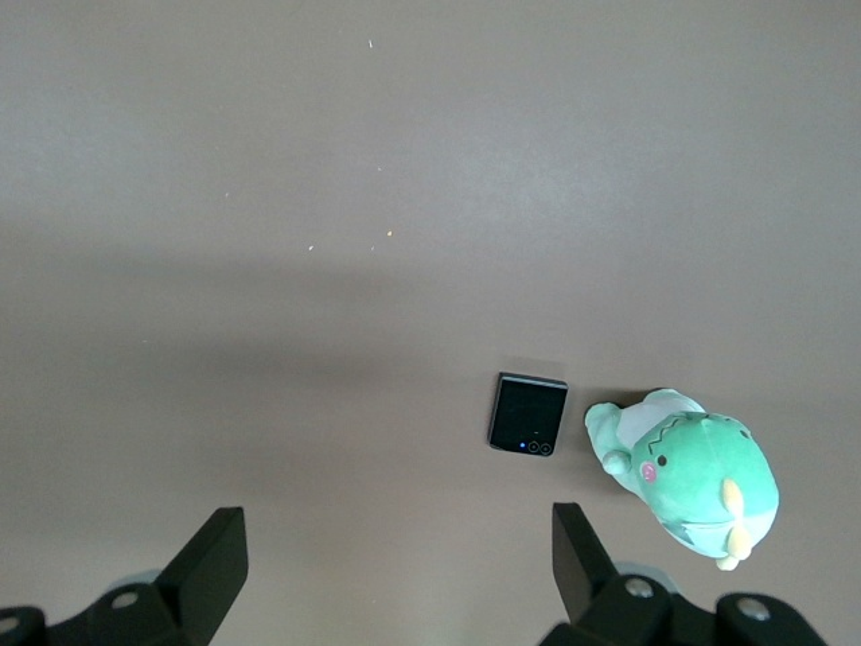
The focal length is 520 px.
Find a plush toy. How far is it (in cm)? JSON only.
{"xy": [694, 464], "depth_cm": 39.5}
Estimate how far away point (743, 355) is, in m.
0.548
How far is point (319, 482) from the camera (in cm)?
57.9
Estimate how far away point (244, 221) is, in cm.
52.3
